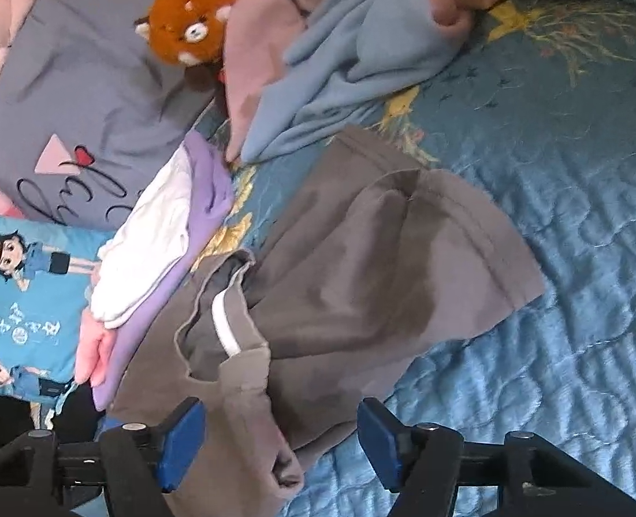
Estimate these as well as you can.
How far do you reckon pixel (328, 177) is from pixel (77, 37)?
a. 364 millimeters
b. 605 millimeters
Answer: b. 605 millimeters
Pixel (328, 177) — depth?
a. 183 millimeters
b. 313 millimeters
Answer: b. 313 millimeters
Depth of pixel (475, 17) from the viewer?
a. 865 millimeters
b. 501 millimeters
c. 168 millimeters
d. 290 millimeters
Answer: d. 290 millimeters
